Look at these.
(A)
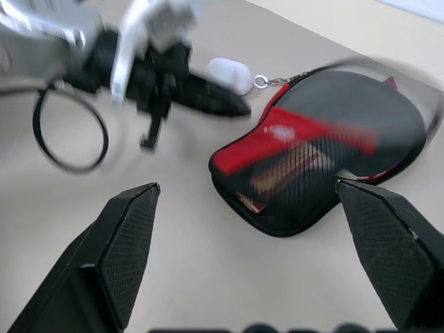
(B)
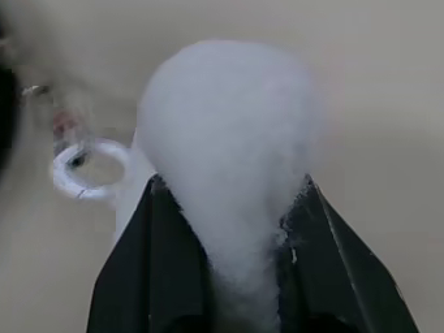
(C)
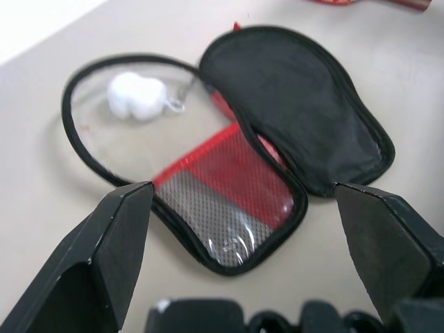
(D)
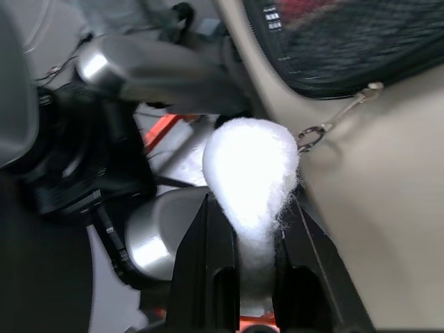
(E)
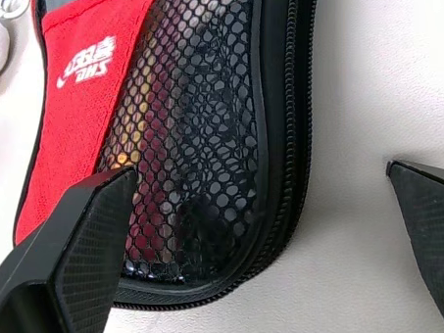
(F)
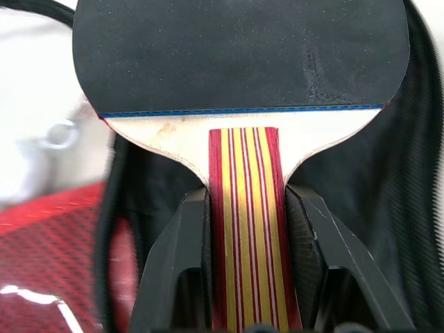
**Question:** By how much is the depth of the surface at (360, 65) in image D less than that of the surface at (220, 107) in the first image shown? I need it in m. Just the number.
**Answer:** 0.107

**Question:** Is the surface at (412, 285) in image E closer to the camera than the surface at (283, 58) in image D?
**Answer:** yes

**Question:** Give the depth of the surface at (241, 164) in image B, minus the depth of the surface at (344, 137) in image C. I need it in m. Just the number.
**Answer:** -0.208

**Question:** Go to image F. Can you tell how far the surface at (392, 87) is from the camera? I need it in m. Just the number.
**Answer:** 0.110

